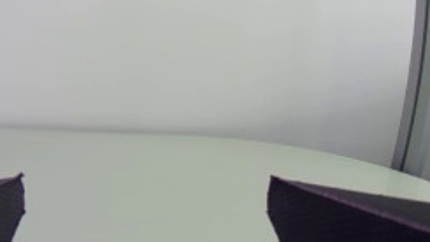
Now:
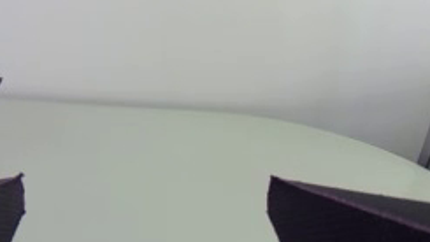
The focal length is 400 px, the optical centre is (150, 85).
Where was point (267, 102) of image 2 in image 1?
[232, 124]
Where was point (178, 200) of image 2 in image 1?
[146, 205]
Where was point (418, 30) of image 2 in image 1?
[377, 45]
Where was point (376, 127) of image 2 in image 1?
[343, 144]
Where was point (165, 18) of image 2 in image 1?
[128, 42]
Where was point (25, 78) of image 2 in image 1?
out of view
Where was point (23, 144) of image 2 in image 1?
out of view
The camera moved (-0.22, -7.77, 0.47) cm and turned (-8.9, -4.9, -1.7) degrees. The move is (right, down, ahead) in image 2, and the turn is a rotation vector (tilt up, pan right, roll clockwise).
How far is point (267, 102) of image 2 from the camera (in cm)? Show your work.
Same point in image 1: (232, 124)
Lens distortion: small
Corrected for the turn = (232, 124) rotated by (8.9, 4.9, 1.7) degrees = (268, 65)
Parallax in y = 65 - 102 = -37 px
Pixels from centre = 65 - 85 = -20 px
Depth = (focal length * move down - pixels from centre * move ahead) / parallax = (400 * (-7.77) - (-20) * 0.47) / (-37) = (-3108 - (-9.4)) / (-37) = -3098.6 / (-37) = 83.7 cm
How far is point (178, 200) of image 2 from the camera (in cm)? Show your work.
Same point in image 1: (146, 205)
Lens distortion: too large to triangulate
Depth ≈ 52.1 cm
